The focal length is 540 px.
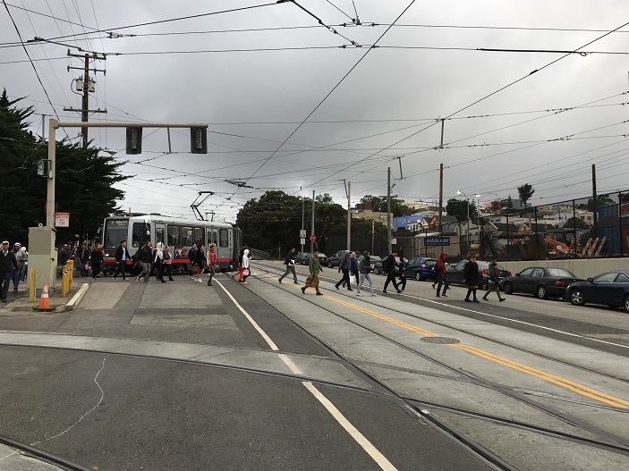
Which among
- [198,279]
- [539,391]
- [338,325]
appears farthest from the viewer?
[198,279]

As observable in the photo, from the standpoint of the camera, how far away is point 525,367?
8175 millimetres

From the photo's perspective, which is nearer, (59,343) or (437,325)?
(59,343)

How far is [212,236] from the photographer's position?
108 feet

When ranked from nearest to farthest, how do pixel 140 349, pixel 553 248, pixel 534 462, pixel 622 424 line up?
pixel 534 462 < pixel 622 424 < pixel 140 349 < pixel 553 248

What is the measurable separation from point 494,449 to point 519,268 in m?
30.4

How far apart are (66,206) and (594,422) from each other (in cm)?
3112

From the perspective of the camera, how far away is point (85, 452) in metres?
4.66

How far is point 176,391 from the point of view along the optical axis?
670 cm

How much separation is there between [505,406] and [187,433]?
349 centimetres

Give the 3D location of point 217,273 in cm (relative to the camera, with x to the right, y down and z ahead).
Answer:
(-614, 239, 3441)

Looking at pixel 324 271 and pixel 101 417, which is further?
pixel 324 271

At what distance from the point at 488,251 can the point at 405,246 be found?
757 inches

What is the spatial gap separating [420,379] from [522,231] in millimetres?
28089

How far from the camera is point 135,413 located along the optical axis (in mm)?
5768

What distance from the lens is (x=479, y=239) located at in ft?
127

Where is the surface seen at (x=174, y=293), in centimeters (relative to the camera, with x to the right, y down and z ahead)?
(-480, 200, 1862)

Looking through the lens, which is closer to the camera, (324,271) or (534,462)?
(534,462)

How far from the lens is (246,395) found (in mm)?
6499

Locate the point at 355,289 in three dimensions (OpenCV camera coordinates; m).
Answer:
(1.86, 2.43, 24.41)

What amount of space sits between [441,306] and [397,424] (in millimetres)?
12374

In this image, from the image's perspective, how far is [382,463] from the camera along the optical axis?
173 inches

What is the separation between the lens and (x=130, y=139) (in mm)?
17361
